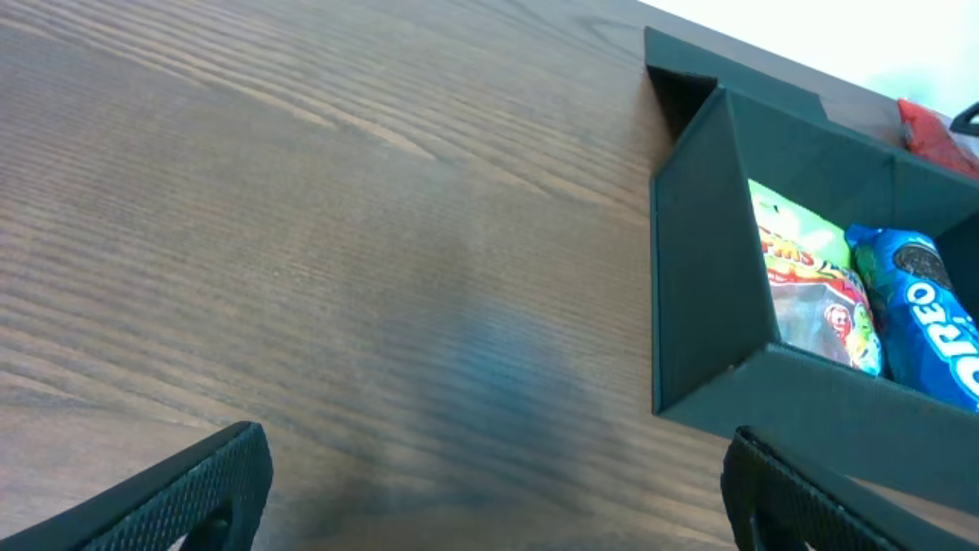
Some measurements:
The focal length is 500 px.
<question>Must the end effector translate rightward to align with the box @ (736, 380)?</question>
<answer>yes</answer>
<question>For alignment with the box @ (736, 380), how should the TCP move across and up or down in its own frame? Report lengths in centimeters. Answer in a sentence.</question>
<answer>The alignment correction needed for the box @ (736, 380) in gripper coordinates is 9.9 cm to the right and 5.4 cm down.</answer>
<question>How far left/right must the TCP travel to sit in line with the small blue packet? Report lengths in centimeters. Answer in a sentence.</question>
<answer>Measured sideways from the fingers, the position of the small blue packet is 24.2 cm to the right.</answer>
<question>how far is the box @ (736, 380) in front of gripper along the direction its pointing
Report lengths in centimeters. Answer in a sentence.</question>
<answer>The approach depth from the fingertips to the box @ (736, 380) is about 9.2 cm.</answer>
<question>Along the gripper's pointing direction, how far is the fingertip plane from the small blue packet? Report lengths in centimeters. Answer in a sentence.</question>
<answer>The gripper's remaining advance to be level with the small blue packet is 16.4 cm.</answer>
